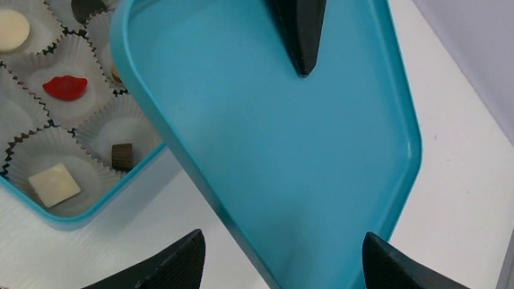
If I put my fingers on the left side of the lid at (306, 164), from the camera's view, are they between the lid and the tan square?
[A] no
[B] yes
[B]
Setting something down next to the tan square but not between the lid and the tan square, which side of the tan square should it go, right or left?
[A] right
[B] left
[B]
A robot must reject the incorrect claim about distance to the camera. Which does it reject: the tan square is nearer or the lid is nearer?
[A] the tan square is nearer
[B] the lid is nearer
[A]
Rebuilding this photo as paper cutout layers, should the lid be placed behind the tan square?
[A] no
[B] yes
[A]
